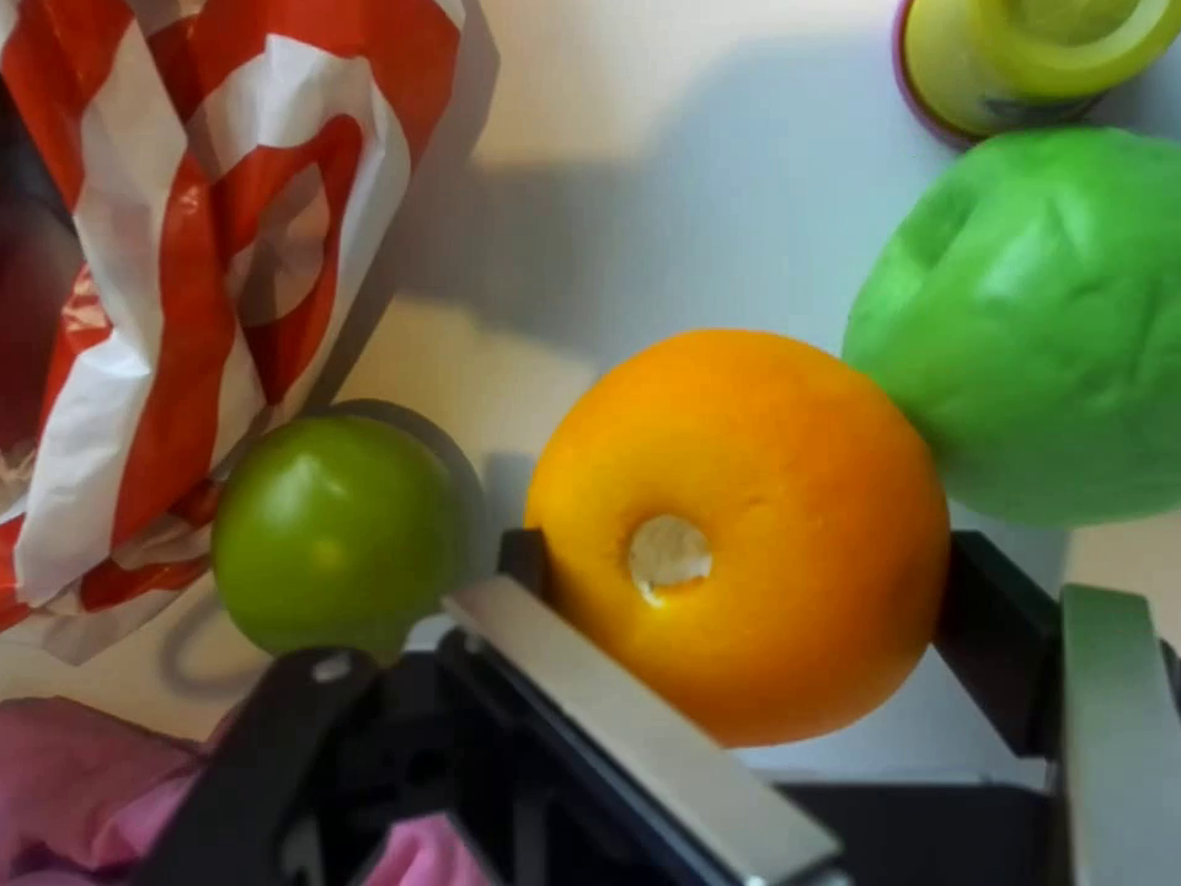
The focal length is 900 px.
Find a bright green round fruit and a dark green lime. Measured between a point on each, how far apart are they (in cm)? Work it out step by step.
Bright green round fruit: pixel (1075, 334), depth ≈ 15.0 cm
Dark green lime: pixel (337, 528), depth ≈ 21.9 cm
Difference in the image plane ≈ 14.6 cm
Depth difference = 21.9 − 15.0 = 6.9 cm
Total distance = √(difference in the image plane² + depth difference²) = √(14.6² + 6.9²) = 16.1 cm
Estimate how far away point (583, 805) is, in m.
0.10
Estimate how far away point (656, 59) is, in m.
0.23
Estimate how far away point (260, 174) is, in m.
0.20
